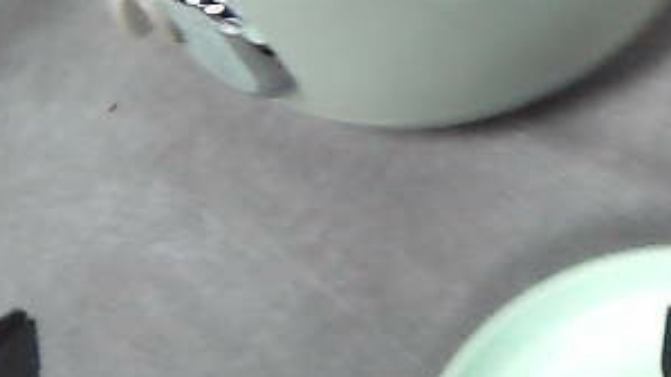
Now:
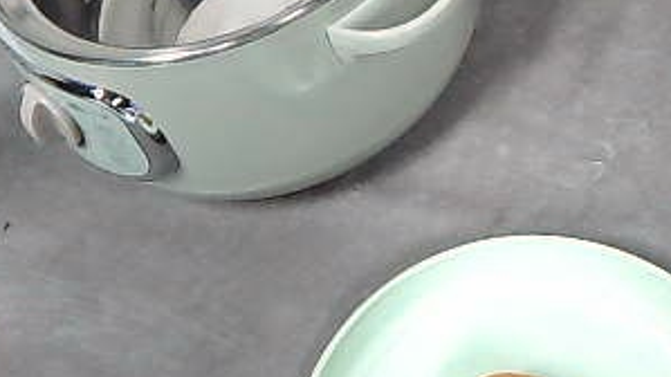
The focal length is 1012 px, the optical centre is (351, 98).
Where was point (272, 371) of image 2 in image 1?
[392, 351]
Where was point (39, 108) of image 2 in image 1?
[128, 0]
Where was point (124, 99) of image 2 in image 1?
[225, 8]
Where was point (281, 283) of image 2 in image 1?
[415, 239]
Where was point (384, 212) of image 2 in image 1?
[557, 165]
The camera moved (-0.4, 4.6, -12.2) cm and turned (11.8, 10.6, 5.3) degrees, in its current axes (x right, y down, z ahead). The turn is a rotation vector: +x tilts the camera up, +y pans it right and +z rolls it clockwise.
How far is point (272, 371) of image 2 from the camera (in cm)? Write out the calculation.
Match in image 1: (392, 351)
Lens distortion: small
Without the rotation = (392, 351) rotated by (-11.8, -10.6, -5.3) degrees = (235, 595)
Disparity in y = 595 - 371 = 224 px
Pixels from centre = 595 - 98 = 497 px
Depth = (focal length * move down - pixels from centre * move ahead) / disparity = (1012 * 4.6 - 497 * (-12.2)) / 224 = (4655.2 - (-6063.4)) / 224 = 10718.6 / 224 = 47.9 cm
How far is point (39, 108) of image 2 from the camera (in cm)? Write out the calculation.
Match in image 1: (128, 0)
Lens distortion: small
Without the rotation = (128, 0) rotated by (-11.8, -10.6, -5.3) degrees = (-80, 241)
Disparity in y = 241 - 108 = 133 px
Pixels from centre = 241 - 98 = 143 px
Depth = (focal length * move down - pixels from centre * move ahead) / disparity = (1012 * 4.6 - 143 * (-12.2)) / 133 = (4655.2 - (-1744.6)) / 133 = 6399.8 / 133 = 48.1 cm
